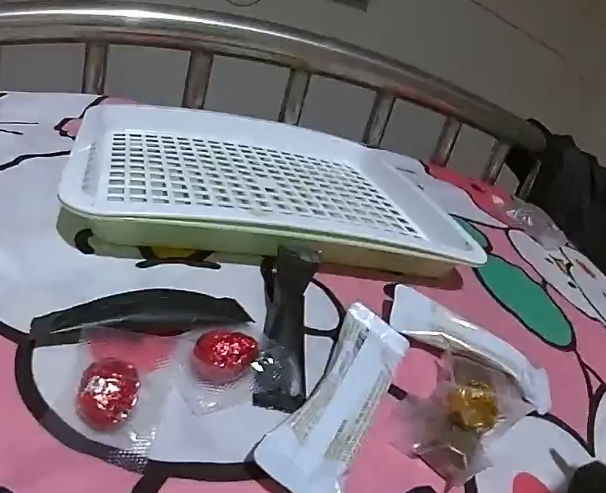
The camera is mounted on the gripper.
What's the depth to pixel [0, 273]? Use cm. 20.1 centimetres.
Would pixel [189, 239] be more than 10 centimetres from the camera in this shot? Yes.
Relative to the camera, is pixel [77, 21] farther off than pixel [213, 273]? Yes.
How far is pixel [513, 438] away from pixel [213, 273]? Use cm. 20.4 centimetres.
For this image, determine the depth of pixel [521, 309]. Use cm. 38.0 centimetres.
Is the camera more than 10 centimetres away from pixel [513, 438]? Yes.
